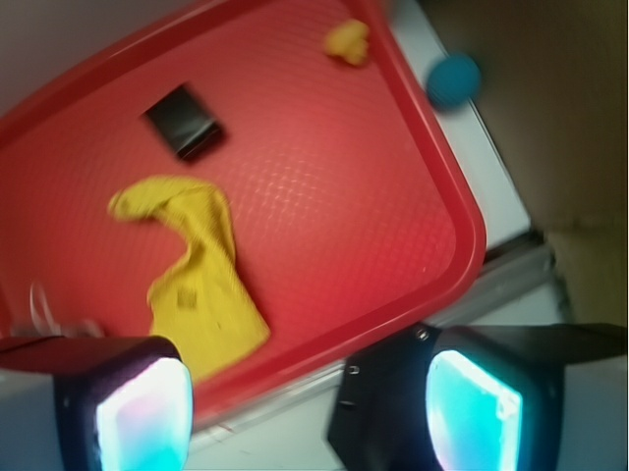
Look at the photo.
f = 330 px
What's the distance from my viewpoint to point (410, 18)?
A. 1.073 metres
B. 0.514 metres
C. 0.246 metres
C
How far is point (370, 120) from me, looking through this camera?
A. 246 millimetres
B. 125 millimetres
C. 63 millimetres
A
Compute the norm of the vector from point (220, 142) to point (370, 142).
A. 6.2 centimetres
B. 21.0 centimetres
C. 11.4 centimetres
C
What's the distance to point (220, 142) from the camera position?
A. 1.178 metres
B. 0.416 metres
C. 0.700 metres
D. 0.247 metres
D
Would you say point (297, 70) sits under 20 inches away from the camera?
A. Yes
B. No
A
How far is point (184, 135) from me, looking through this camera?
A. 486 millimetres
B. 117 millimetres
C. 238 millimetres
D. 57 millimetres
C
